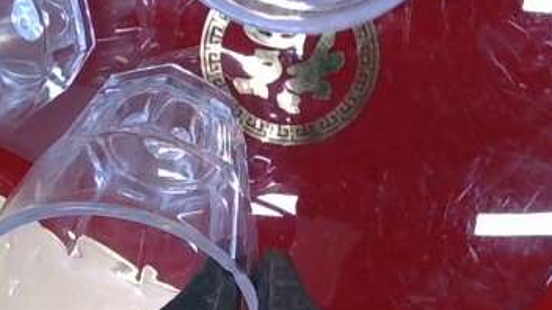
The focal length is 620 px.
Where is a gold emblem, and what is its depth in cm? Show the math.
Location: (298, 90)
Opposite edges: (202, 74), (374, 86)
Apparent size = √((374 - 202)² + (86 - 74)²) = 172 px
Physical size ≈ 5.4 cm
Depth = focal length × physical size / apparent size = 620 × 5.4 / 172 = 19.5 cm
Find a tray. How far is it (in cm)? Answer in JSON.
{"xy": [472, 158], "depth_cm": 19.1}
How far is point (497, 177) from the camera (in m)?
0.192
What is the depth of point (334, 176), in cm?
19.9
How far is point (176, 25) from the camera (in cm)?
19.0
